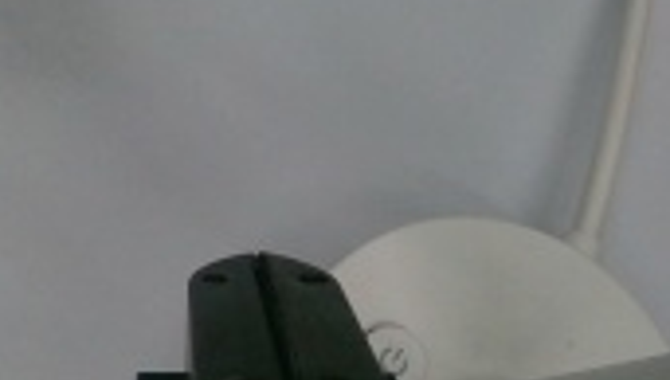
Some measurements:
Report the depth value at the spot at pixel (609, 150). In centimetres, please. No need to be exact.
25

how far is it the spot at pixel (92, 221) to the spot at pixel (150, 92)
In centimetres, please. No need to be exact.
4

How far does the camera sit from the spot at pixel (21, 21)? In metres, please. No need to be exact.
0.21

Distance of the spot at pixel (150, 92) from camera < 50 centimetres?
yes

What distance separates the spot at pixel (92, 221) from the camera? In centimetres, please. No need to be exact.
20

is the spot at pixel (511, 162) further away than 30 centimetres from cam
no

